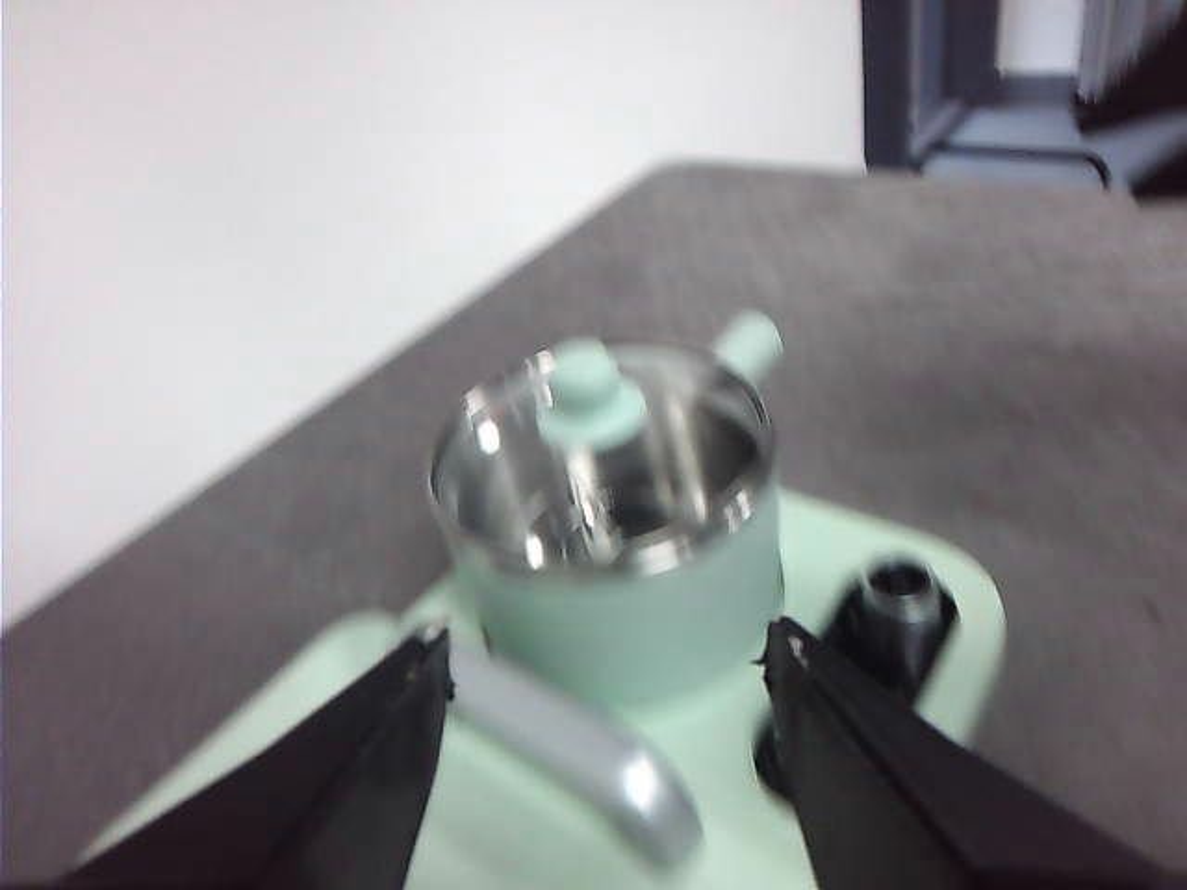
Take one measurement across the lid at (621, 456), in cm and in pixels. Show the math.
Actual size ≈ 15.6 cm
Endpoints: (434, 456), (770, 456)
Size in pixels = 770 - 434 = 336 px
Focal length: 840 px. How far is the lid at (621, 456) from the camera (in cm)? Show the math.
Distance from the camera = focal length * actual size / size in pixels = 840 * 15.6 / 336 = 39.0 cm
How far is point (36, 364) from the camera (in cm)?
56.6
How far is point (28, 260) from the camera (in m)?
0.549
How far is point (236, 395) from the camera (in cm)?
69.1
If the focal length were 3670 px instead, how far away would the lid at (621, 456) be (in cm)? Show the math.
Distance from the camera = focal length * actual size / size in pixels = 3670 * 15.6 / 336 = 170.4 cm
